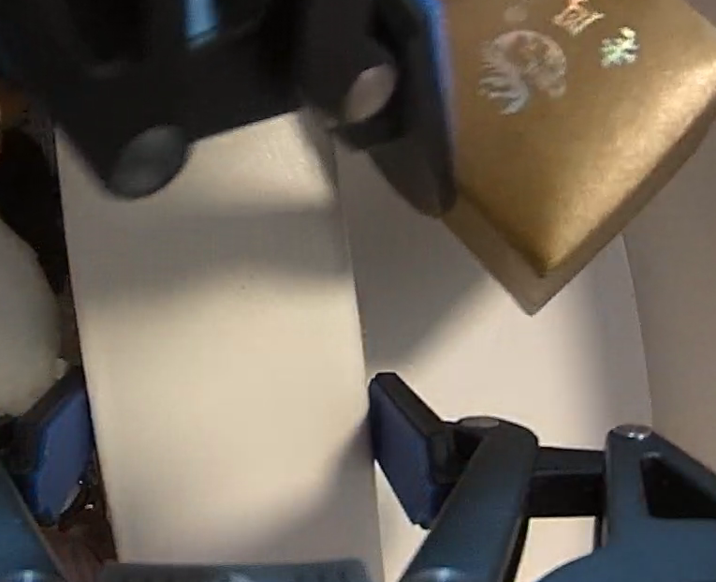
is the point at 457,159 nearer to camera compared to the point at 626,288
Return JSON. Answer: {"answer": true}
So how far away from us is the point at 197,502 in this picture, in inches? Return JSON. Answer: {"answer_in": 5.0}
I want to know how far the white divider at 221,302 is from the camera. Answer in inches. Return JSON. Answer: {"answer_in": 5.0}
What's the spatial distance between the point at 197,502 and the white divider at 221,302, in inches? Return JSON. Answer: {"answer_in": 1.5}
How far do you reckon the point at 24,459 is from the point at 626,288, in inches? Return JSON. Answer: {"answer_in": 7.6}
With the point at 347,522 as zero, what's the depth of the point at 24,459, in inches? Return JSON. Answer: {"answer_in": -1.7}
